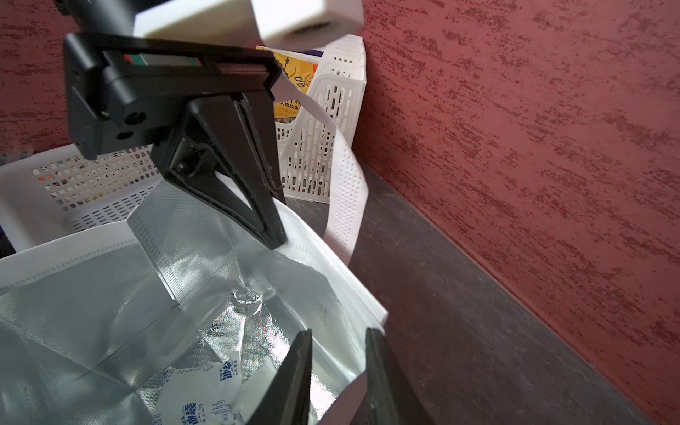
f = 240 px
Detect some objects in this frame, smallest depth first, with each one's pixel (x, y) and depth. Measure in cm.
white packet: [207, 394]; 28.6 cm
white plastic basket: [338, 83]; 40.0 cm
yellow snack package: [300, 72]; 55.9 cm

